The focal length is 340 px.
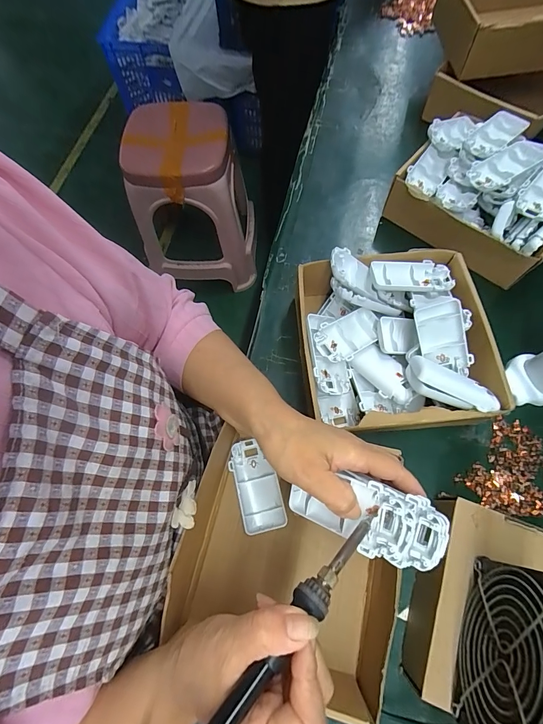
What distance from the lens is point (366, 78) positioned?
64.9cm

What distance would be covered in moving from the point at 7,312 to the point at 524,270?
531 mm

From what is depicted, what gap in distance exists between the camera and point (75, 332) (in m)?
0.22

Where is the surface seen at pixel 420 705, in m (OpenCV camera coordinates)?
(0.137, 0.316, 0.313)

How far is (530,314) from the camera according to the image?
1.615ft

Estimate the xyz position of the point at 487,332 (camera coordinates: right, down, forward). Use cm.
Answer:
(23.3, -3.2, 36.7)

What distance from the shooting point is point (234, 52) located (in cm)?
122.5

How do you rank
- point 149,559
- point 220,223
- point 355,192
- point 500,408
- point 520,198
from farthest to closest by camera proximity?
point 220,223 > point 355,192 > point 520,198 > point 500,408 > point 149,559

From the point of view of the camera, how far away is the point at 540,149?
0.43 metres

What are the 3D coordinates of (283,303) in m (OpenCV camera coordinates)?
(0.017, -0.081, 0.474)

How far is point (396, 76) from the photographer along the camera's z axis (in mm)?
645

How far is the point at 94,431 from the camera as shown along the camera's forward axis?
229 millimetres

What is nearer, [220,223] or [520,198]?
[520,198]

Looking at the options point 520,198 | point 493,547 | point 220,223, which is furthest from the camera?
point 220,223

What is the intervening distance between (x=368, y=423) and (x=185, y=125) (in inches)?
43.04

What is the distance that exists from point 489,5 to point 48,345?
2.766 feet

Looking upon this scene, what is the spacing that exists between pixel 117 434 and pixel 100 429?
0.046 feet

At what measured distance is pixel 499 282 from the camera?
0.46 metres

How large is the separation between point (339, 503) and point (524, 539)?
20.5 cm

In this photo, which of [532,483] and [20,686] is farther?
[532,483]

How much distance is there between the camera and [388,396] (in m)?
0.37

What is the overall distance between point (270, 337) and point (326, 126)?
422 mm
